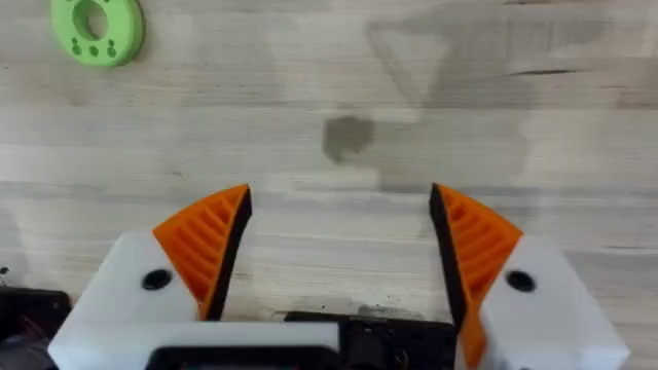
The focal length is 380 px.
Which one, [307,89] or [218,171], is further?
[218,171]

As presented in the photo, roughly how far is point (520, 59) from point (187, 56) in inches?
12.90

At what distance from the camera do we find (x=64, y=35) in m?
0.380

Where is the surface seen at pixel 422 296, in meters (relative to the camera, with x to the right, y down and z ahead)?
(0.101, 0.134, 0.430)

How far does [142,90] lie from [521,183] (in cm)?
41.0

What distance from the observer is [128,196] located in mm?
445

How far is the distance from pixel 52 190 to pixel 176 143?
0.586 ft

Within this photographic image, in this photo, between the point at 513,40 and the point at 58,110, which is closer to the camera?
the point at 513,40

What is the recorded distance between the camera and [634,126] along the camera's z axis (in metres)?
0.352

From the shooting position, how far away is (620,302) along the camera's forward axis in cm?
40.0

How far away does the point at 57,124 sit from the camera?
0.431 m

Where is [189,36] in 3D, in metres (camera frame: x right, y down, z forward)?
(-0.147, -0.147, 0.384)

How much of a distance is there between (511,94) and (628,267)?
0.729ft

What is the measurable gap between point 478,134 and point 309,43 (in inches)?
7.44

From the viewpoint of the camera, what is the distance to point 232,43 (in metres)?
0.380

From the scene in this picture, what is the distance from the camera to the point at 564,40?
0.340 m

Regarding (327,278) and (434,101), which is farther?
(327,278)

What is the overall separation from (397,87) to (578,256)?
259mm

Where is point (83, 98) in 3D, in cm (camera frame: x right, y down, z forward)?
(-27.8, -9.1, 41.8)

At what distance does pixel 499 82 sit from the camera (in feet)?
1.173

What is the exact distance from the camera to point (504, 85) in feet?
1.173
